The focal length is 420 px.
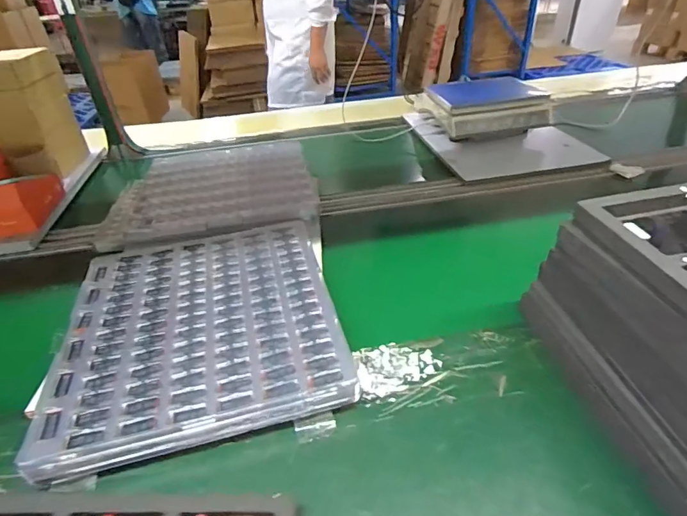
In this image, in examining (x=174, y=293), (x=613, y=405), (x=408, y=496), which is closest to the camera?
(x=408, y=496)

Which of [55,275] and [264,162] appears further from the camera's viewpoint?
[55,275]

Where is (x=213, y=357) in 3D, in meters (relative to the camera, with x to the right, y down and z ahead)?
(-0.179, 0.137, 0.587)

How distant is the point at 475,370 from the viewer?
60.2 centimetres

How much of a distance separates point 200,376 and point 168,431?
0.078 m

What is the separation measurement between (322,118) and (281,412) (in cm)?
198.4

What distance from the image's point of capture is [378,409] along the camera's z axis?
0.564 metres

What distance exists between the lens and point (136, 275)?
74.8 centimetres

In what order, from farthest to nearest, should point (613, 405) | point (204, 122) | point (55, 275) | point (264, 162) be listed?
point (204, 122)
point (55, 275)
point (264, 162)
point (613, 405)

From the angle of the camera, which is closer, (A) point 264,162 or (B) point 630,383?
(B) point 630,383

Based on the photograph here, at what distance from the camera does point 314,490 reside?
467 mm

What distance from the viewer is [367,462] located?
1.617ft

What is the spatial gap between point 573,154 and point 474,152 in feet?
0.917

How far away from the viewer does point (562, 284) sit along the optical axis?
0.582 metres

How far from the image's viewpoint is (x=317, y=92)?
2206 mm

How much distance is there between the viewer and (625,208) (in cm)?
51.0

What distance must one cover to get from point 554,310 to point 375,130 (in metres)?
1.020

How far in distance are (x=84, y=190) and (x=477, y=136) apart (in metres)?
1.136

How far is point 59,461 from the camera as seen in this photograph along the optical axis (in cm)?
47.9

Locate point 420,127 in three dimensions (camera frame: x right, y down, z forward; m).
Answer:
(0.242, -0.409, 1.322)

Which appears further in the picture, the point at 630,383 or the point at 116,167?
the point at 116,167

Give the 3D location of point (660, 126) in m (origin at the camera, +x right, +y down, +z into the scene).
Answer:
(1.191, -0.494, 1.583)

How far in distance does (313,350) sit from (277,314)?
94 mm
